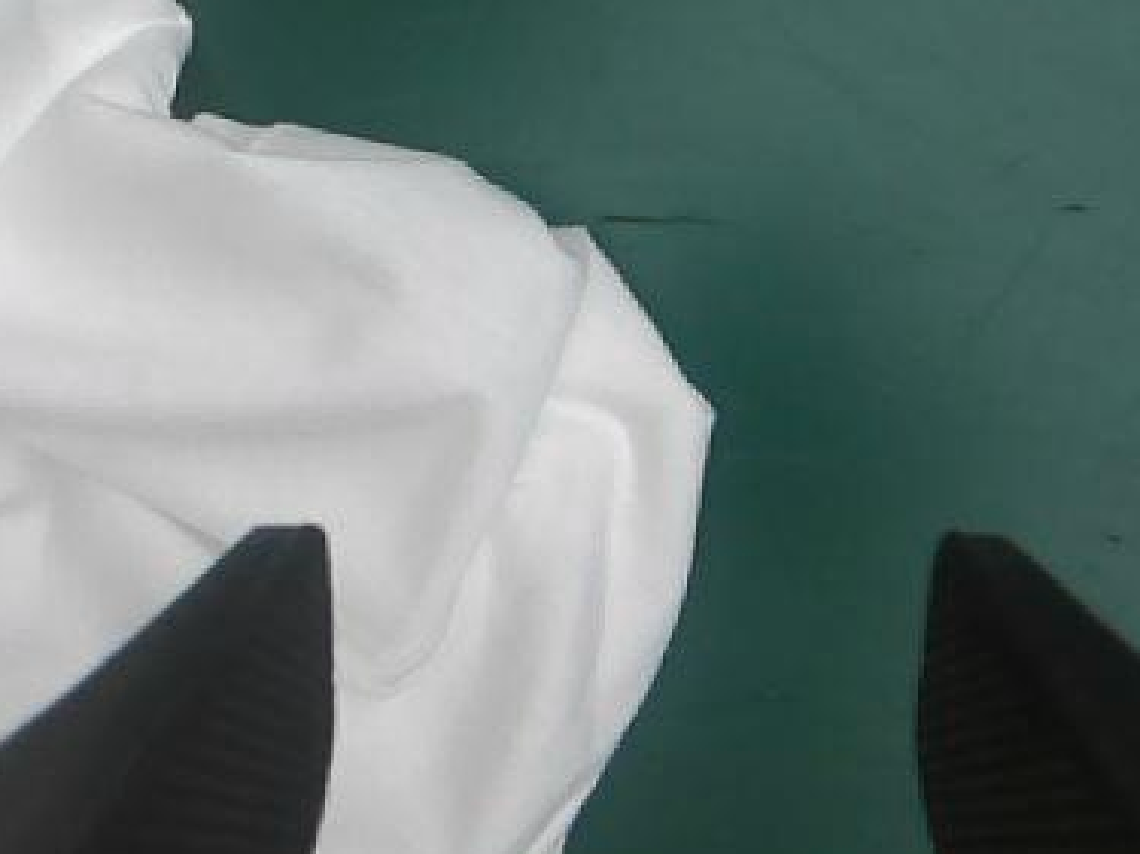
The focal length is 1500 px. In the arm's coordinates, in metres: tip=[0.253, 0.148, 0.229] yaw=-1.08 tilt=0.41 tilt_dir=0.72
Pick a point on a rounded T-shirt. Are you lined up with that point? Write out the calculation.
Rounded T-shirt: at (10, 284)
Spot straight below the gripper: (691, 456)
Offset right in the picture ≈ -0.119 m
Offset up in the picture ≈ 0.027 m
Picture right, in the arm's axes = (cos(yaw), sin(yaw)) = (cos(-1.08), sin(-1.08)) = (0.471, -0.882)
Picture up, in the arm's axes = (-sin(yaw), cos(yaw)) = (0.882, 0.471)
Move = offset right × picture right + offset up × picture up = -0.119 × (0.471, -0.882) + 0.027 × (0.882, 0.471) = (-0.032, 0.118) m
New position = tip + move = (0.253, 0.148) + (-0.032, 0.118) = (0.221, 0.266) m
Length of the move = √((-0.032)² + 0.118²) = 0.122 m
Lined up (within 0.02 m)? 0.122 ≥ 0.02, so no
